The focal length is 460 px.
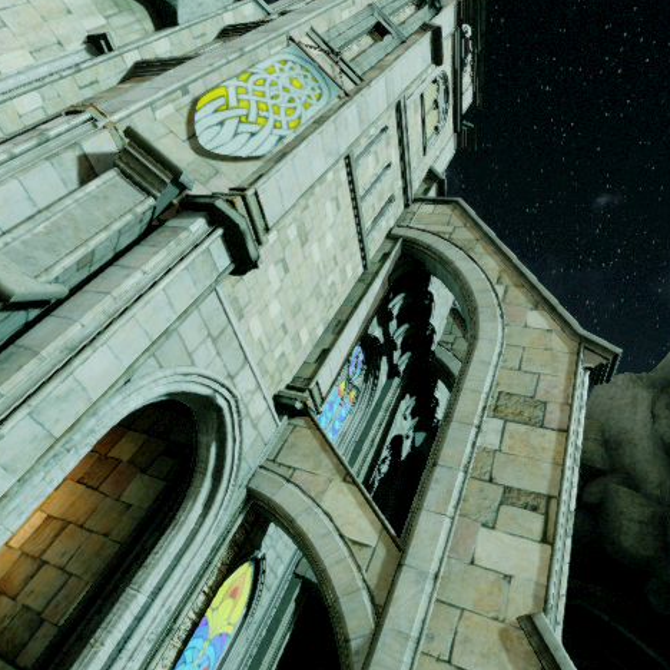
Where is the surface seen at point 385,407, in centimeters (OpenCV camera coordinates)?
(166, 236, 1448)

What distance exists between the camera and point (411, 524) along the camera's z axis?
6860mm

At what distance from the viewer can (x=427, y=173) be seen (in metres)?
16.3

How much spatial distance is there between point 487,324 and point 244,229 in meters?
5.82

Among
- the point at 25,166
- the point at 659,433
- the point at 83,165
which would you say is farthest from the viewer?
the point at 659,433

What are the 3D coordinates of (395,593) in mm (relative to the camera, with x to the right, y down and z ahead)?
(859, 3639, 6092)

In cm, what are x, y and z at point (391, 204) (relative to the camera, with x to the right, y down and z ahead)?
(170, -378, 1377)

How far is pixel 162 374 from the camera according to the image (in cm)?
595

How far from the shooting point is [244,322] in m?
8.15

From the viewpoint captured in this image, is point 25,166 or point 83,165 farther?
point 83,165

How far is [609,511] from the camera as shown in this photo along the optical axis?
15.7 m

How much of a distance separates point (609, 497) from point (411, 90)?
1544 centimetres

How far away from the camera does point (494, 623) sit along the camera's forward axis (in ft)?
18.5

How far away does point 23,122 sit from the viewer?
31.2ft

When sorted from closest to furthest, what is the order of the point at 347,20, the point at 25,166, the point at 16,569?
the point at 25,166, the point at 16,569, the point at 347,20

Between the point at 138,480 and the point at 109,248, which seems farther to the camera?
the point at 138,480

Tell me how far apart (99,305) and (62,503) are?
6.49 m

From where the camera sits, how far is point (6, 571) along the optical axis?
851 cm

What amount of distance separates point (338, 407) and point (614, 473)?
39.7 ft

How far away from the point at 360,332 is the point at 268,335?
332 centimetres

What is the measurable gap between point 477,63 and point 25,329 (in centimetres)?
2370

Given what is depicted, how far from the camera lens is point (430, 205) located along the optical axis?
1461 cm

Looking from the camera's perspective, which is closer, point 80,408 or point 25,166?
point 80,408
